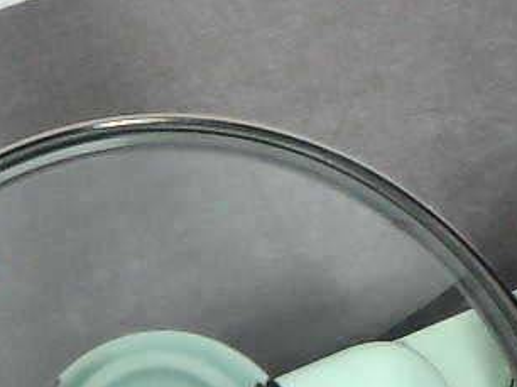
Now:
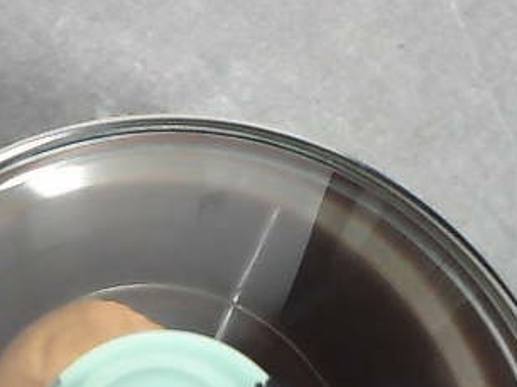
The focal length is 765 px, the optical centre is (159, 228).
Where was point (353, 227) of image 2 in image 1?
out of view
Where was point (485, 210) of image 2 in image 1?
out of view
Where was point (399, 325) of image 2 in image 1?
out of view
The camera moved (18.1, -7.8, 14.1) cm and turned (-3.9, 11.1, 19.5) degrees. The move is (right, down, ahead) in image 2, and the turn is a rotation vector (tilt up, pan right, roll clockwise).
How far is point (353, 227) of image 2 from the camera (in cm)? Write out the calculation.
Match in image 1: out of view, so can't triangulate
Depth ~ 16.3 cm
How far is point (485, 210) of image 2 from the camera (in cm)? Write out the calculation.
Match in image 1: out of view, so can't triangulate
Depth ~ 33.1 cm
